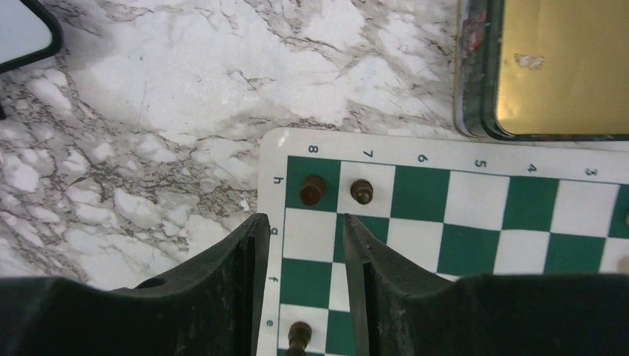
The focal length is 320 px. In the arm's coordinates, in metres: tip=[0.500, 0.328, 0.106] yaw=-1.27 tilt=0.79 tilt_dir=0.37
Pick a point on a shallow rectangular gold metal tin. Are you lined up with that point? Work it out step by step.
Shallow rectangular gold metal tin: at (562, 96)
Spot straight below the gripper: (315, 200)
Offset right in the image ≈ 0.159 m
Offset up in the image ≈ 0.067 m
Image right, in the arm's axes = (cos(yaw), sin(yaw)) = (cos(-1.27), sin(-1.27)) = (0.296, -0.955)
Image up, in the arm's axes = (-sin(yaw), cos(yaw)) = (0.955, 0.296)
Move = offset right * image right + offset up * image up = 0.159 * (0.296, -0.955) + 0.067 * (0.955, 0.296) = (0.111, -0.132) m
Goal = tip + move = (0.500, 0.328) + (0.111, -0.132) = (0.611, 0.196) m
Length of the move = sqrt(0.111^2 + (-0.132)^2) = 0.172 m
Lined up (within 0.02 m)? 0.172 >= 0.02, so no
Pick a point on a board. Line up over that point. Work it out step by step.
Board: at (481, 208)
Spot straight below the gripper: (315, 200)
Offset right in the image ≈ 0.113 m
Offset up in the image ≈ -0.007 m
Image right, in the arm's axes = (cos(yaw), sin(yaw)) = (cos(-1.27), sin(-1.27)) = (0.296, -0.955)
Image up, in the arm's axes = (-sin(yaw), cos(yaw)) = (0.955, 0.296)
Move = offset right * image right + offset up * image up = 0.113 * (0.296, -0.955) + (-0.007) * (0.955, 0.296) = (0.027, -0.110) m
Goal = tip + move = (0.500, 0.328) + (0.027, -0.110) = (0.527, 0.218) m
Length of the move = sqrt(0.027^2 + (-0.110)^2) = 0.113 m
Lined up to begin with (within 0.02 m)? 0.113 >= 0.02, so no
